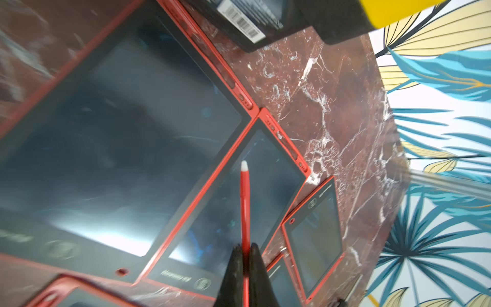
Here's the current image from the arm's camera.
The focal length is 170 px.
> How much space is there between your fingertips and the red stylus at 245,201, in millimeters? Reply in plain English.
The straight-line distance between the gripper tips and the red stylus at 245,201 is 33 millimeters.
